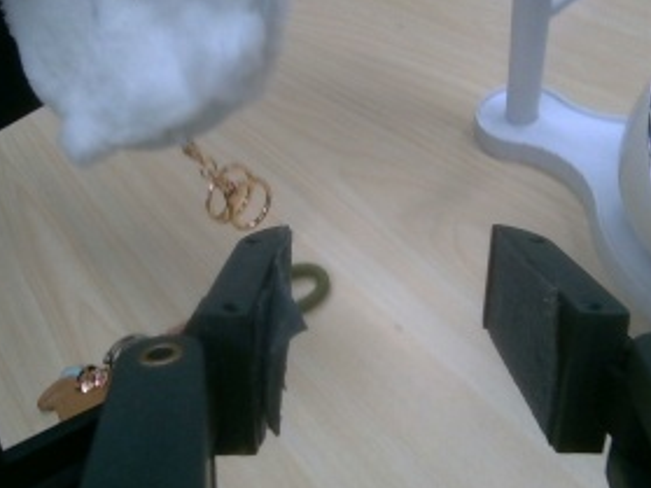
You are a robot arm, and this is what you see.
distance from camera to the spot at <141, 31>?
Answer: 18.6 cm.
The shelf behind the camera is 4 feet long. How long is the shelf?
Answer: 4 feet
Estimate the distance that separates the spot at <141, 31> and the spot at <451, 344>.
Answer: 19.1 cm.
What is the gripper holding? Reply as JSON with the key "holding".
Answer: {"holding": null}
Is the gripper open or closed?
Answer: Open
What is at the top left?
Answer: A fluffy white object
